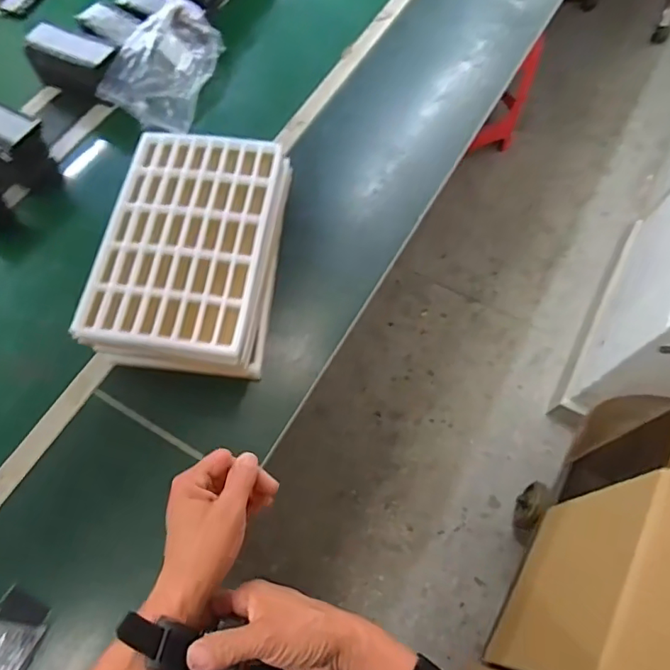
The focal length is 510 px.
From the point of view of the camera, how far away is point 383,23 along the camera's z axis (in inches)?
48.45

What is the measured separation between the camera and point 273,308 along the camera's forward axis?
871mm

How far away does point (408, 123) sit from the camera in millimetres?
1146

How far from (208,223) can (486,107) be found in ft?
2.19

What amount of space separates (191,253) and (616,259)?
148.0cm

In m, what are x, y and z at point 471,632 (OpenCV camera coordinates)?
(0.331, 0.749, 1.301)

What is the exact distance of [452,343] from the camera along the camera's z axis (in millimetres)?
1678

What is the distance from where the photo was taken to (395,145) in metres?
1.11

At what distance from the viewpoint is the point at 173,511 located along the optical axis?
40.8 cm

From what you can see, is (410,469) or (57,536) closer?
(57,536)

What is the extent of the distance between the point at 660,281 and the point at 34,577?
1441 millimetres

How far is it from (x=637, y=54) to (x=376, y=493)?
6.126ft

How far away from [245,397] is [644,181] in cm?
173.8

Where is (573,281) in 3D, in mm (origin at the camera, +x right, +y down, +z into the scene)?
(724, -157, 1782)

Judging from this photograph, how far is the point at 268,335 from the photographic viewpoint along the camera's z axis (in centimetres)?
84.4

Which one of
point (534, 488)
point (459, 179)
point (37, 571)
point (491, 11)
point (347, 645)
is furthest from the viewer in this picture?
point (459, 179)

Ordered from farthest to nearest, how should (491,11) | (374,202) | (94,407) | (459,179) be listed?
(459,179) > (491,11) > (374,202) > (94,407)

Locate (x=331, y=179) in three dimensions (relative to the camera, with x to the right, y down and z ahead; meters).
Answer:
(-0.019, -0.301, 1.053)

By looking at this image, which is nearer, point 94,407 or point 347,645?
point 347,645

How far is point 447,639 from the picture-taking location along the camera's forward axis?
1292mm

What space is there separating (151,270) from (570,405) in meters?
1.24

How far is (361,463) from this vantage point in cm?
149.5

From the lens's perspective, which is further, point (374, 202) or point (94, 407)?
point (374, 202)
